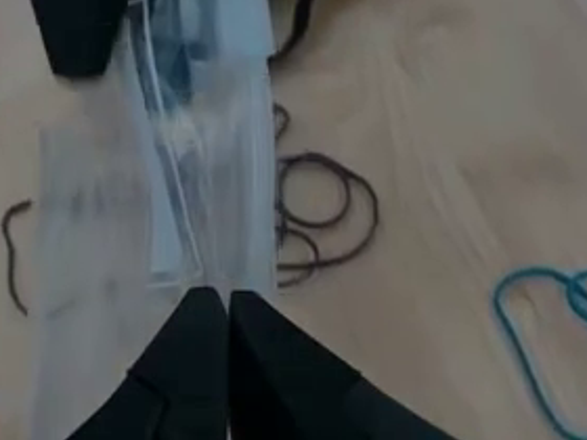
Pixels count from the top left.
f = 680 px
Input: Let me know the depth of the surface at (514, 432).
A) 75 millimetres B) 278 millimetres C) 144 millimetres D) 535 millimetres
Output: B
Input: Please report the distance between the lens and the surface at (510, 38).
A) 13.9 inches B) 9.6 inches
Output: A
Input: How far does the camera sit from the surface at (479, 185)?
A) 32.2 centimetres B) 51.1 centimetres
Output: A
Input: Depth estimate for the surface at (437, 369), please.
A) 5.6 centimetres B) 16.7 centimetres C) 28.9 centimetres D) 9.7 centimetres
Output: C
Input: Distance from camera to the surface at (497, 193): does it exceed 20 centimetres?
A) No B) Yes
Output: B
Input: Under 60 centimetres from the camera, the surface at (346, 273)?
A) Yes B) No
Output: A
